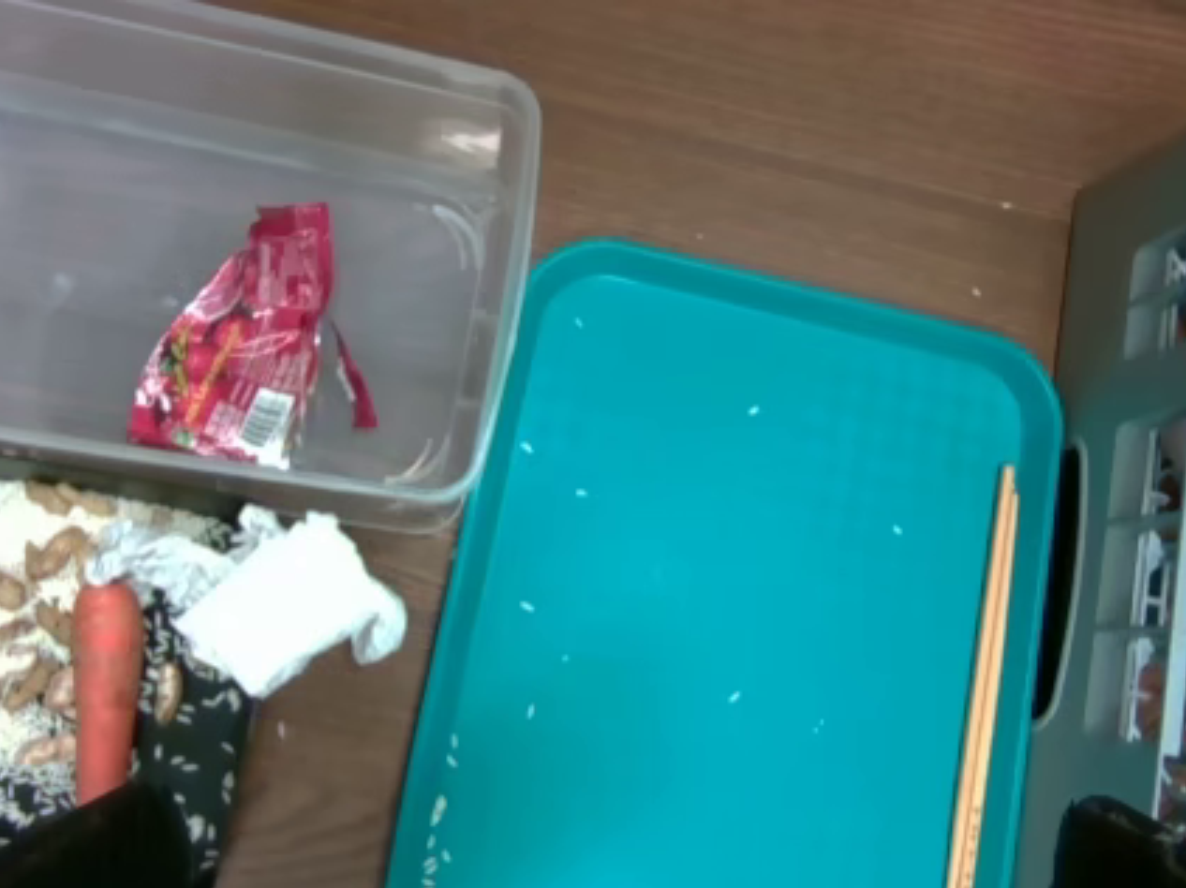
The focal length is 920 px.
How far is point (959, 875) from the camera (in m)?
0.46
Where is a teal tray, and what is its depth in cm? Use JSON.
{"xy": [673, 827], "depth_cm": 44.9}
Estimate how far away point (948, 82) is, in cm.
53.1
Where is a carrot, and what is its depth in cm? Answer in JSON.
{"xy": [105, 614], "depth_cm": 39.5}
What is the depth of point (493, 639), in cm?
44.8
